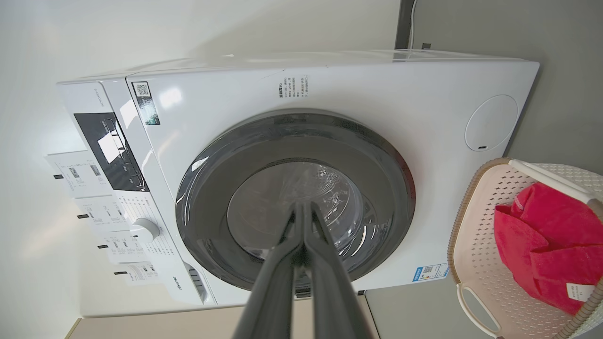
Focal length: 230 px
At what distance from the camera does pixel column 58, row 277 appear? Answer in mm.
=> Depth: 921 mm.
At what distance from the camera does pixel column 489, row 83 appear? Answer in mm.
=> Depth: 384 mm.
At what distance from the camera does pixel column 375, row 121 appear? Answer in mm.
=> Depth: 402 mm.
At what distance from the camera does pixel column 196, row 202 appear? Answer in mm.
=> Depth: 423 mm.
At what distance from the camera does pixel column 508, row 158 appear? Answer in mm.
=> Depth: 342 mm.
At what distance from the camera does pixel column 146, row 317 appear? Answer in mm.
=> Depth: 1022 mm.
